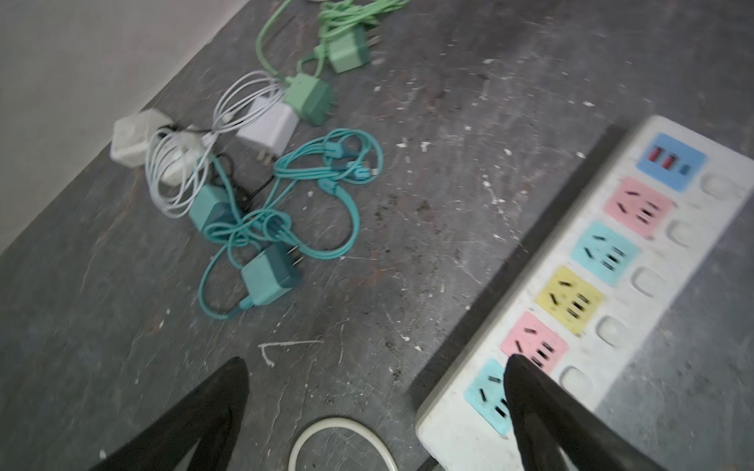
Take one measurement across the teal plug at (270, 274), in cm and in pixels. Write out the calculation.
Real size: about 4.4 cm
Opposite edges: (256, 256), (284, 293)
Size in the image = sqrt((284 - 256)^2 + (293 - 256)^2) = 46 px
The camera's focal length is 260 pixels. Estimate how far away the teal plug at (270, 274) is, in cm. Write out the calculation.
Depth = focal length * real size / size in the image = 260 * 4.4 / 46 = 24.9 cm
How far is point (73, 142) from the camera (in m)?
0.380
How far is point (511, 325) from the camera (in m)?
0.196
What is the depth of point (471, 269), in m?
0.239
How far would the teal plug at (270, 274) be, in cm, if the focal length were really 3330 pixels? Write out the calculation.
Depth = focal length * real size / size in the image = 3330 * 4.4 / 46 = 318.5 cm
